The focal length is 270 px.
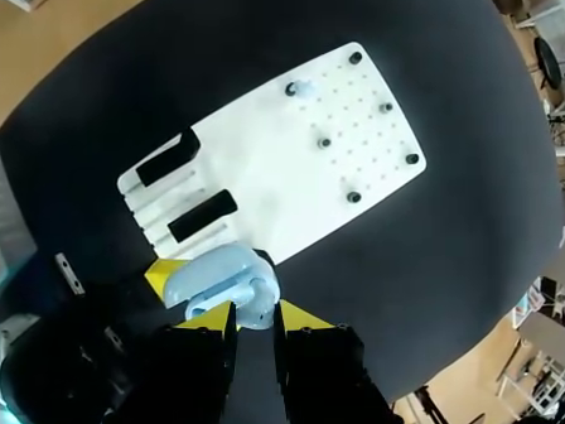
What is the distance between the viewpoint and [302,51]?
0.243 m

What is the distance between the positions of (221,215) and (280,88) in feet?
0.439

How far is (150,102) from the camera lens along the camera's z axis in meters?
0.234

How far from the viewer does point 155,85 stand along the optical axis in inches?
9.14

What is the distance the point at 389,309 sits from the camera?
11.56 inches

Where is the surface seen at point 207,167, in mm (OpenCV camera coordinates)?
(-71, -42, 243)

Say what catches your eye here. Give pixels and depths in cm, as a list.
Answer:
- board (284, 159): 25.0 cm
- earbud case (218, 279): 12.3 cm

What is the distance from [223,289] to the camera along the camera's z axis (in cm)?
12.3

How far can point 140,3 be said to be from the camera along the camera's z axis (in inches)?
8.50

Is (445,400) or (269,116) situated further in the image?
(445,400)

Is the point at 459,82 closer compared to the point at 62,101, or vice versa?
the point at 62,101

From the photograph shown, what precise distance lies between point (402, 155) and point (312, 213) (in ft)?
0.387

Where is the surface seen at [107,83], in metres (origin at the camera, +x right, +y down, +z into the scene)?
(-0.191, -0.142, 0.224)

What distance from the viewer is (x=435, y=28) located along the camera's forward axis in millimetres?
252

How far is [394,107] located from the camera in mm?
255

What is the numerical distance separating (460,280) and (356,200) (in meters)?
0.212

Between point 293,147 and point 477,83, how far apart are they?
0.290 metres

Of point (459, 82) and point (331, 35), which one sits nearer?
point (331, 35)
